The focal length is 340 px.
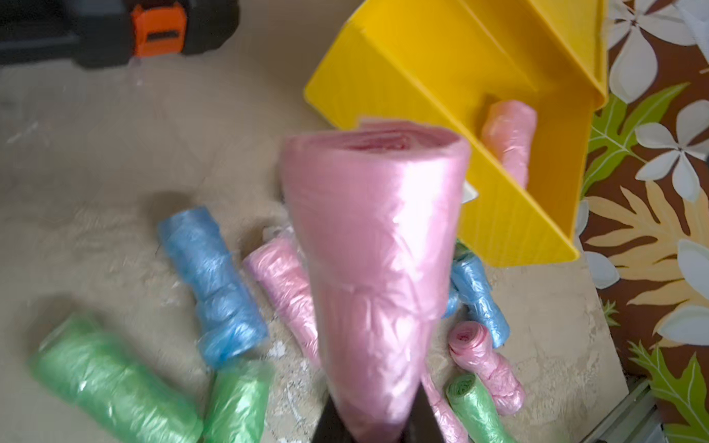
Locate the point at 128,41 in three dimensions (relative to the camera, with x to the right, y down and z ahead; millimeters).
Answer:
(-169, -128, 263)

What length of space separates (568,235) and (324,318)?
20.5 centimetres

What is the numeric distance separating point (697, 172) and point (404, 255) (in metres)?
0.72

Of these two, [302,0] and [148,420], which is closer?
[148,420]

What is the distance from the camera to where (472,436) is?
0.38 m

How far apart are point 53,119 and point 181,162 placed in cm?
8.7

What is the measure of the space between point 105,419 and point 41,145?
18.1cm

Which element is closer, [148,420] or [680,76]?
[148,420]

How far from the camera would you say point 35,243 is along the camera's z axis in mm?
248

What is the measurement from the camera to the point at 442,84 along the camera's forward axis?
0.865 ft

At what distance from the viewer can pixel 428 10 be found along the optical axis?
275mm

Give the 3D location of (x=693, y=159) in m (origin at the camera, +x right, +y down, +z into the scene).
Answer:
(0.560, -0.095, 0.522)

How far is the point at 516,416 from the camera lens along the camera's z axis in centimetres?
43.3

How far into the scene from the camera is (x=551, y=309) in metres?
0.52

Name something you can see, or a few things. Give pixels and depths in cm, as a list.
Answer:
- pink roll (373, 262): 6.1 cm

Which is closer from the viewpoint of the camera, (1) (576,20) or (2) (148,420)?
(2) (148,420)

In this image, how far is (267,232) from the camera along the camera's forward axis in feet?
1.08

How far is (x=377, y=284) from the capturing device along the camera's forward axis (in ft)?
0.20
